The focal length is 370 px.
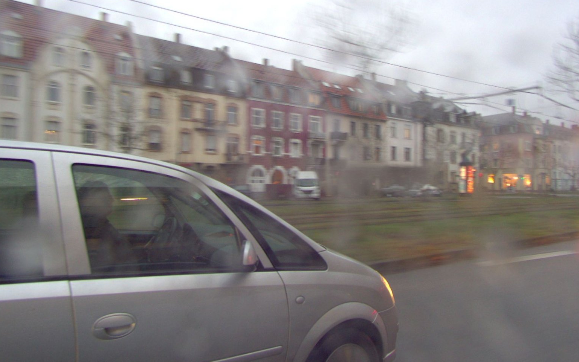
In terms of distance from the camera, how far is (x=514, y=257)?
24.9 feet

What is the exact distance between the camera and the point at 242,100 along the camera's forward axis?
42.3 metres

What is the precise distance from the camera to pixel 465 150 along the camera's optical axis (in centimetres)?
6973

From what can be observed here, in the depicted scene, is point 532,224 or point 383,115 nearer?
point 532,224

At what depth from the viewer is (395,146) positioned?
192 feet

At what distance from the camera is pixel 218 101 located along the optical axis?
132 feet

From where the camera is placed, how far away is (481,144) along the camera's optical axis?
106 ft

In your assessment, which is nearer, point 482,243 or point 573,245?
point 482,243

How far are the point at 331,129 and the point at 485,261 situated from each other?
43118 millimetres

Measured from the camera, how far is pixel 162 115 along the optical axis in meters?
36.7

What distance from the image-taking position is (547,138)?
39716 mm

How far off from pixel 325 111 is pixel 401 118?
15.9 meters

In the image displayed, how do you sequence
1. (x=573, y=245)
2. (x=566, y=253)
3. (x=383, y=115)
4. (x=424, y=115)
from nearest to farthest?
1. (x=566, y=253)
2. (x=573, y=245)
3. (x=424, y=115)
4. (x=383, y=115)

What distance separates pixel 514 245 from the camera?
8.74 m

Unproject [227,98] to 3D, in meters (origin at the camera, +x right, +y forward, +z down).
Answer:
(-6.94, 41.11, -8.89)

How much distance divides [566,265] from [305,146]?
41220 millimetres

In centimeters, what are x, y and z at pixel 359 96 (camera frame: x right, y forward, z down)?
(146, 779, -168)

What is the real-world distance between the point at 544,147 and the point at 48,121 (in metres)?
48.2

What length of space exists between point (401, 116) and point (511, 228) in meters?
51.3

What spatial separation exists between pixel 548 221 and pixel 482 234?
4554mm

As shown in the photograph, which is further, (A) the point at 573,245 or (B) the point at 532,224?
(B) the point at 532,224

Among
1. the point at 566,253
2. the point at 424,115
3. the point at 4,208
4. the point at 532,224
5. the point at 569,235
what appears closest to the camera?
the point at 4,208

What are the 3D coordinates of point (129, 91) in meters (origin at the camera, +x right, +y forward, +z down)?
(-15.48, 34.92, -8.31)
